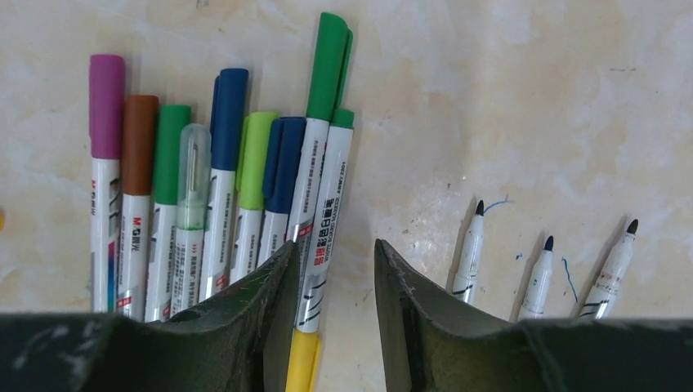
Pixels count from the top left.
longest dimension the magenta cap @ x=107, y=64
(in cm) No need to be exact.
4 centimeters
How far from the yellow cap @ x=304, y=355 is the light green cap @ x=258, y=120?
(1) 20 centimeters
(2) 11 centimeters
2
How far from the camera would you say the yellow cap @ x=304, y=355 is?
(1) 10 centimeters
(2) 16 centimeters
2
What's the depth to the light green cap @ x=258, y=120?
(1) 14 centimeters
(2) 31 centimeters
1
